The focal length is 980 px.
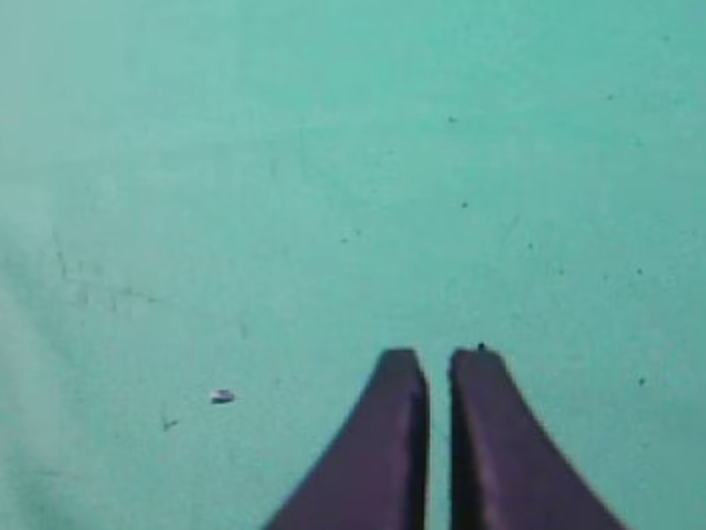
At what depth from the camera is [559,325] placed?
28.2 cm

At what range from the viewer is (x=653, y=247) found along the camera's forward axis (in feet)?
0.98

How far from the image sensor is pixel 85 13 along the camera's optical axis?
1.466ft

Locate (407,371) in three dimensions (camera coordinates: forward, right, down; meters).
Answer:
(0.109, 0.006, 0.011)

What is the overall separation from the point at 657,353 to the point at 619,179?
2.93 inches

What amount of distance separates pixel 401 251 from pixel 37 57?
20.4cm

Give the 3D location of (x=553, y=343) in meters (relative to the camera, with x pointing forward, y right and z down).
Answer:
(0.277, 0.056, 0.022)

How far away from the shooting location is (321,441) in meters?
0.27

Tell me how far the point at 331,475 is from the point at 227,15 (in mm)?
370

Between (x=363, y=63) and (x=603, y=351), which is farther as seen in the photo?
(x=363, y=63)

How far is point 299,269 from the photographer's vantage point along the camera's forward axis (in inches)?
12.26

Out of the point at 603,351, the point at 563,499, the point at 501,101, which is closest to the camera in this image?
the point at 563,499

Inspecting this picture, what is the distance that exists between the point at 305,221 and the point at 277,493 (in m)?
0.10

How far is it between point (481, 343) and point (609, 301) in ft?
0.13

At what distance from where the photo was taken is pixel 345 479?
8.8cm

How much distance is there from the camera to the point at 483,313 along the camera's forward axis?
28.9 centimetres

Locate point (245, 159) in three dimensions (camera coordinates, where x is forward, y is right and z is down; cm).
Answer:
(35.6, -3.9, -3.8)

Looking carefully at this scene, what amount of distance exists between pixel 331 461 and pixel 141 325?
0.724 feet

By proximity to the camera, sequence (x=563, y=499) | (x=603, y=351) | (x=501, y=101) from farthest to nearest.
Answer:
(x=501, y=101), (x=603, y=351), (x=563, y=499)

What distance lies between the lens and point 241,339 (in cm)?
29.4

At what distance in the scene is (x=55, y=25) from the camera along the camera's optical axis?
44.1 cm

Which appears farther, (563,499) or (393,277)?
(393,277)

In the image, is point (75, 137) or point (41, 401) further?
point (75, 137)
